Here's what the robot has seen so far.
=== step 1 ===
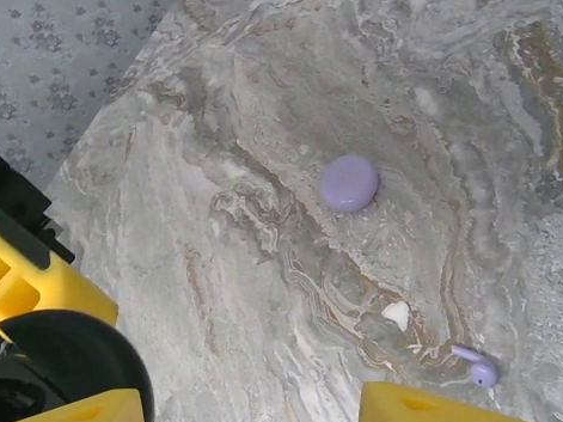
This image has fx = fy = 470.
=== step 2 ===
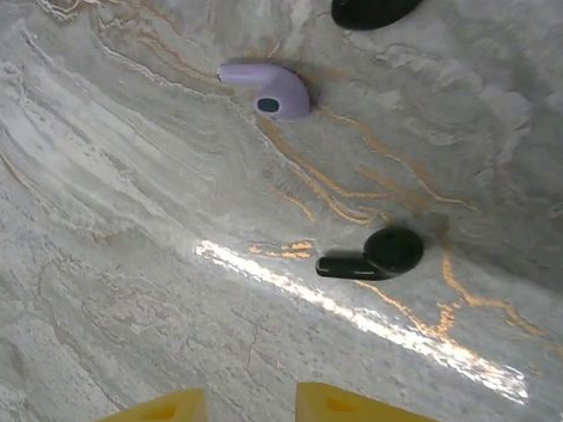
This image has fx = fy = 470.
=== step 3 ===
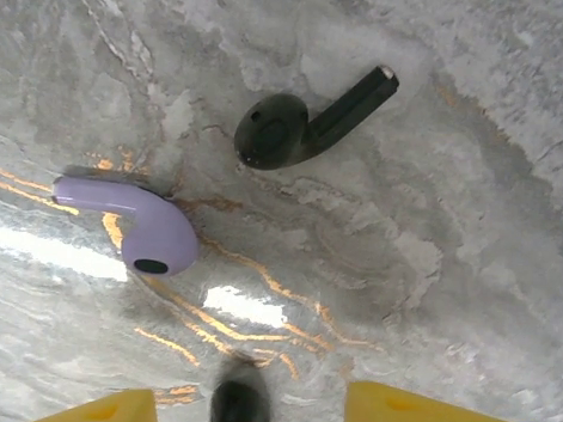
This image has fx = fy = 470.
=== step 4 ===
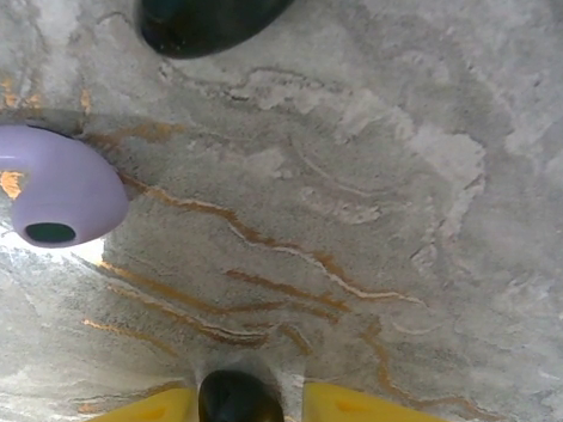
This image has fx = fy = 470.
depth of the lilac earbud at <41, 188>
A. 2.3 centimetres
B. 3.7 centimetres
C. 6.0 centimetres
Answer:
C
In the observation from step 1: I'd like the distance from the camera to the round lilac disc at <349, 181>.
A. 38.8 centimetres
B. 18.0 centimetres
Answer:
A
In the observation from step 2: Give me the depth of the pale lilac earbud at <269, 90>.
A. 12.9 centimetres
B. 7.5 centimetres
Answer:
A
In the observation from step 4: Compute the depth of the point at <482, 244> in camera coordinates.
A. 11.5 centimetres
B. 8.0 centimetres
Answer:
B
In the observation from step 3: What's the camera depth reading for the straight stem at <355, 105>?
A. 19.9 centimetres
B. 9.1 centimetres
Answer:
B
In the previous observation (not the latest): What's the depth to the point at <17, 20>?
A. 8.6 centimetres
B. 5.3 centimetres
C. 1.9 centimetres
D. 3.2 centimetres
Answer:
A
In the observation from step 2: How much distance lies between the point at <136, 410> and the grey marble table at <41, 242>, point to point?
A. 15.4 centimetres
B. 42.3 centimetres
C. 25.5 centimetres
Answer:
A
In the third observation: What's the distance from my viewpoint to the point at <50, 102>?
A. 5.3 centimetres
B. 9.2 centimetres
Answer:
B
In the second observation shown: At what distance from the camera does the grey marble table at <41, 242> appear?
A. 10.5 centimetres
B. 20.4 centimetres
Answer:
B
